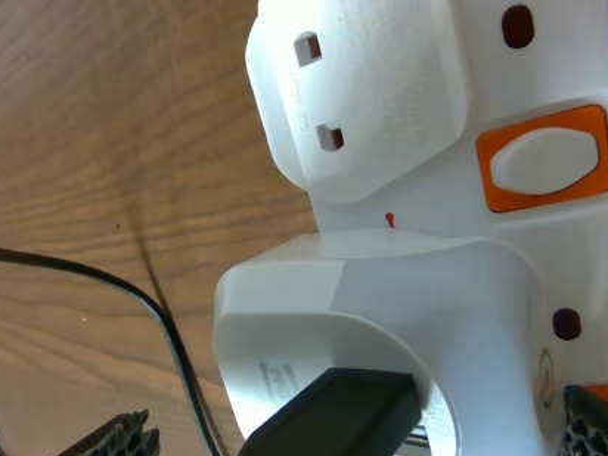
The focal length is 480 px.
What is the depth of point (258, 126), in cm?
15.1
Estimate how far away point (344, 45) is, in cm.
9.4
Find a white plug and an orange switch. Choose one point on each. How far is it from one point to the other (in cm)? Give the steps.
White plug: pixel (357, 71), depth: about 9.5 cm
Orange switch: pixel (534, 148), depth: about 8.5 cm
Difference across the image: about 3.6 cm
Depth difference = 9.5 - 8.5 = 1.0 cm
Total distance = sqrt(difference across the image^2 + depth difference^2) = sqrt(3.6^2 + 1.0^2) = 3.7 cm
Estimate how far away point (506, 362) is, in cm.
7.0
